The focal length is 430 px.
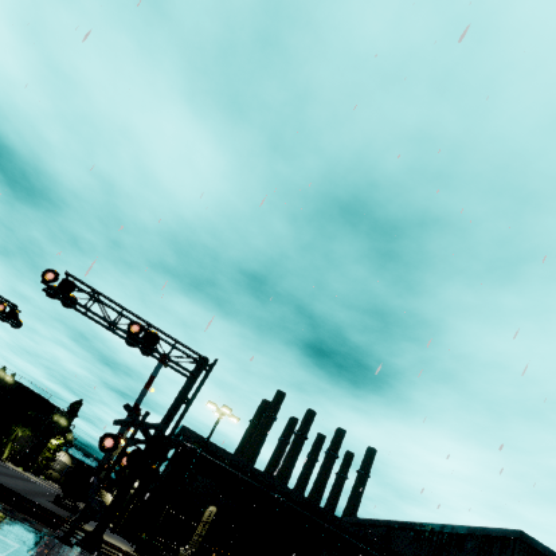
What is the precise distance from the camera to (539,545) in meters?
36.2

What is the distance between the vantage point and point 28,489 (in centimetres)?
3430

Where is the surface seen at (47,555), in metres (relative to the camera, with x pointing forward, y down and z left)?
(9.78, 7.09, 5.84)

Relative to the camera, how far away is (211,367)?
63.1 feet

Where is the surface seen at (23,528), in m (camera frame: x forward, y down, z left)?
(13.66, 8.89, 8.94)

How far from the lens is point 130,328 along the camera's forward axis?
1829 cm

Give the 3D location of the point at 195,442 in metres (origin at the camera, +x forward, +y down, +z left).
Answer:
(39.56, 16.41, 8.12)

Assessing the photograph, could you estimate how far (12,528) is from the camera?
12588mm

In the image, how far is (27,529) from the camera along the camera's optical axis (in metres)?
13.8

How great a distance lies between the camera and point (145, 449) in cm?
1677

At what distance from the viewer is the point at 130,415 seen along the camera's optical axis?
1583 cm

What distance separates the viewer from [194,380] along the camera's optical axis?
61.8 ft
